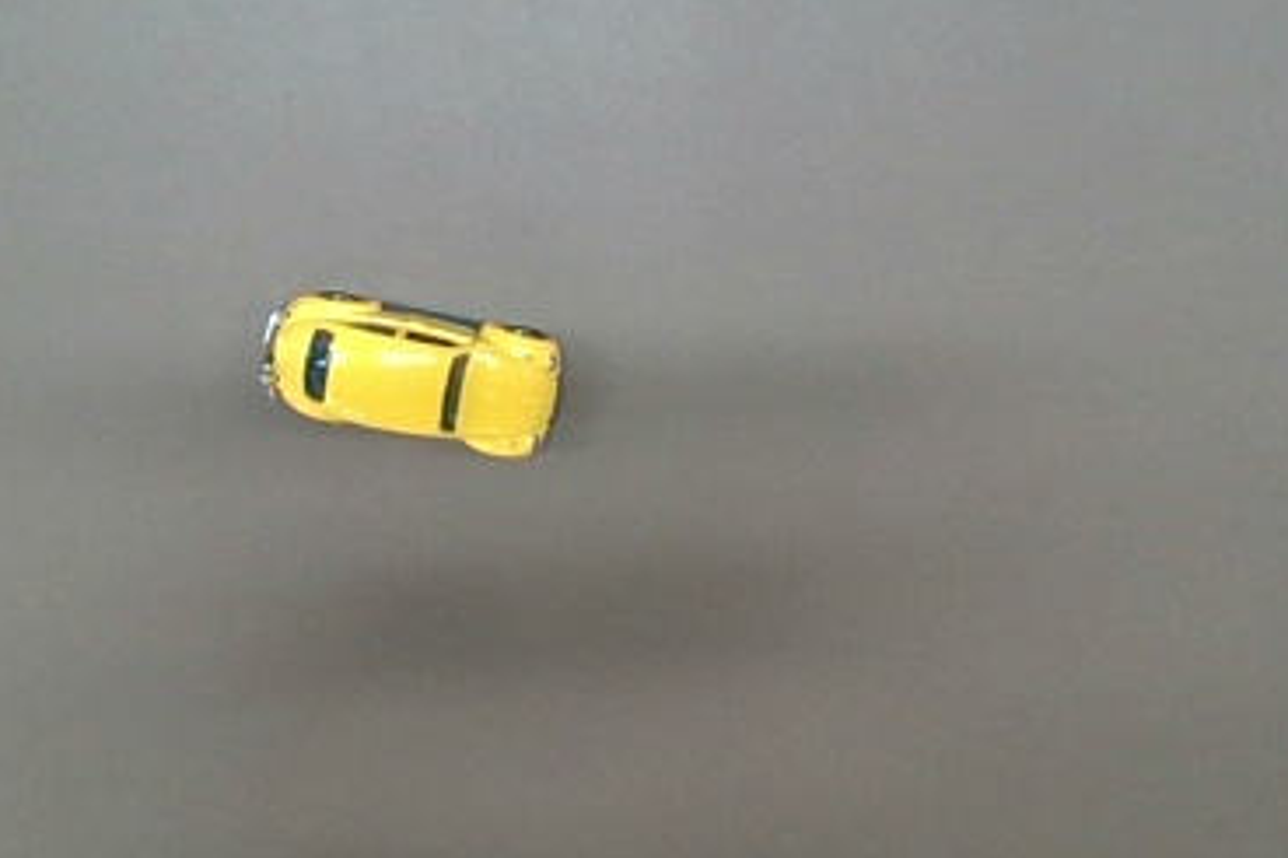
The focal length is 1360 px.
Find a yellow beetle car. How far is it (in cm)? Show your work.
Position in the image: (379, 365)
Edges: (267, 343), (559, 401)
Apparent span = sqrt((559 - 267)^2 + (401 - 343)^2) = 298 px
Actual span: about 10.9 cm
Depth = focal length * actual span / apparent span = 1360 * 10.9 / 298 = 49.7 cm
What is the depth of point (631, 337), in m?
0.524
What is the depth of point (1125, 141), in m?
0.513
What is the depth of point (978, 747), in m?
0.562
